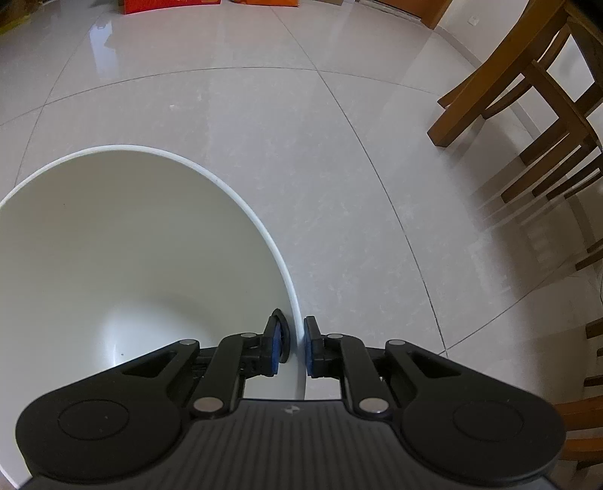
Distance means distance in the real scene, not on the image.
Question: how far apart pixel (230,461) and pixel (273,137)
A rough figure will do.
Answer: 52 cm

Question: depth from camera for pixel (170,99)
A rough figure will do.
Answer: 45 cm

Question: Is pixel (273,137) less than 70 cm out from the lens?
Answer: yes

